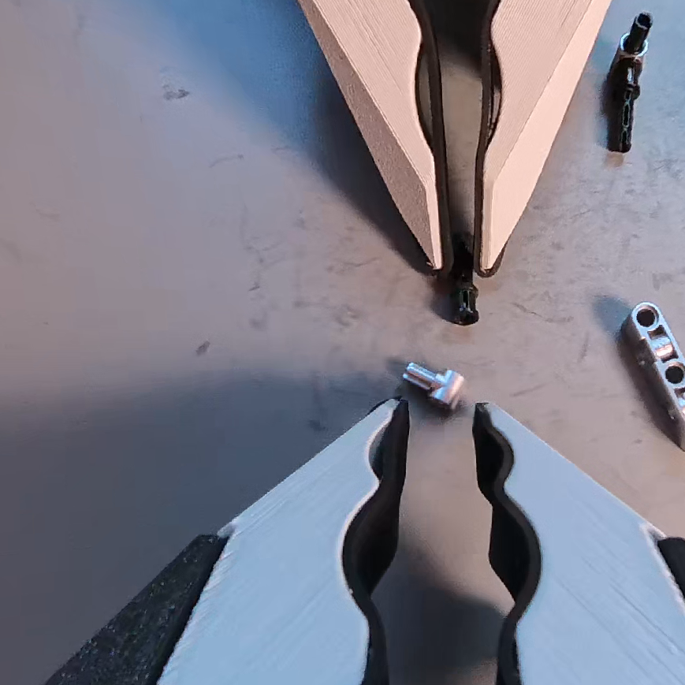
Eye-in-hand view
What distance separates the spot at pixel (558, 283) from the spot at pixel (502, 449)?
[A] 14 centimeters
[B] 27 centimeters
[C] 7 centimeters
[C] 7 centimeters
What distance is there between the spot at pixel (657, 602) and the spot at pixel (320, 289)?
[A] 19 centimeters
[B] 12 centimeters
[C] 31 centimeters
[B] 12 centimeters
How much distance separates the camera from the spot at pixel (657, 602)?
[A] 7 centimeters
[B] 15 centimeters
[A] 7 centimeters
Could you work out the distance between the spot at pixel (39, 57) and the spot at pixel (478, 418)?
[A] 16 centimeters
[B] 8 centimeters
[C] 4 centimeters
[A] 16 centimeters
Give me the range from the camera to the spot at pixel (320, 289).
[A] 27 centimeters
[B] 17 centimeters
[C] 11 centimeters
[B] 17 centimeters
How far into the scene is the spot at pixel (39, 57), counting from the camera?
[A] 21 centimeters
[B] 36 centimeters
[A] 21 centimeters
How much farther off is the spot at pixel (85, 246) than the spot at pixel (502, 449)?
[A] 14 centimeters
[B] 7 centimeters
[B] 7 centimeters
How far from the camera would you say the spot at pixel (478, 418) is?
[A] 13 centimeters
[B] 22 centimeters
[A] 13 centimeters
